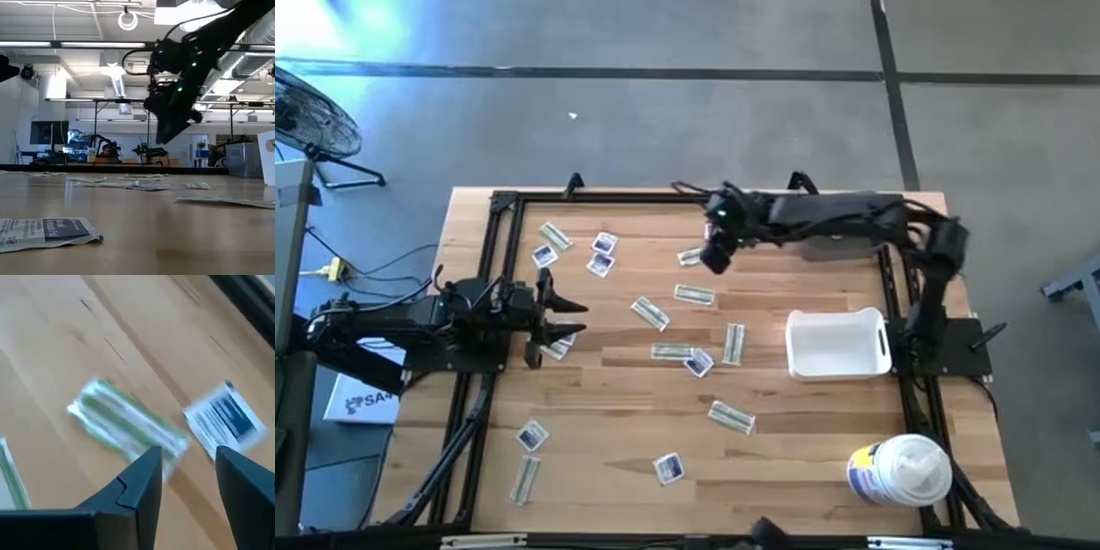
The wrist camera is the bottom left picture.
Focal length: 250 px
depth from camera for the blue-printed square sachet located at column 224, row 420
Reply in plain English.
Maybe 19.4 centimetres.
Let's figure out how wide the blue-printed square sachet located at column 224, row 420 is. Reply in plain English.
5.0 centimetres wide.
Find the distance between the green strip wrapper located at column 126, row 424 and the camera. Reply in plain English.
It's roughly 18.7 centimetres from the lens.
